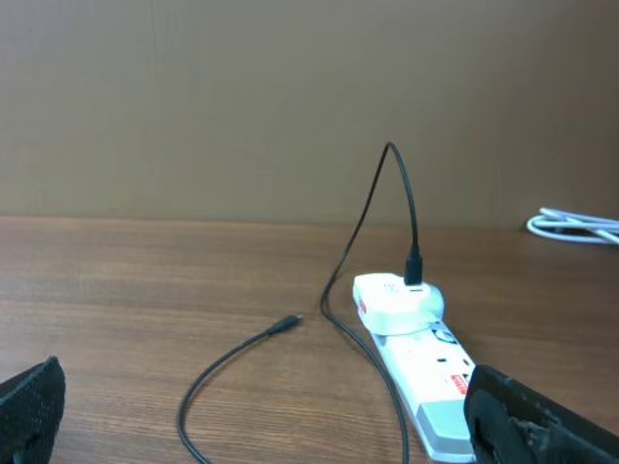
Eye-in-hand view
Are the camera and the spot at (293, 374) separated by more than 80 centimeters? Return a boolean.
False
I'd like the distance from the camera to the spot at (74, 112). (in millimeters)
Its depth is about 572 millimeters.
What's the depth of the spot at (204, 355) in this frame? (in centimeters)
Estimated at 36.9 centimeters.
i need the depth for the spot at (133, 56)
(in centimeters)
Estimated at 54.1 centimeters.
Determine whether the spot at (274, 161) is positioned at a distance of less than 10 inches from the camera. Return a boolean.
False
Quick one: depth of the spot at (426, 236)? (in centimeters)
Its depth is about 62.0 centimeters.
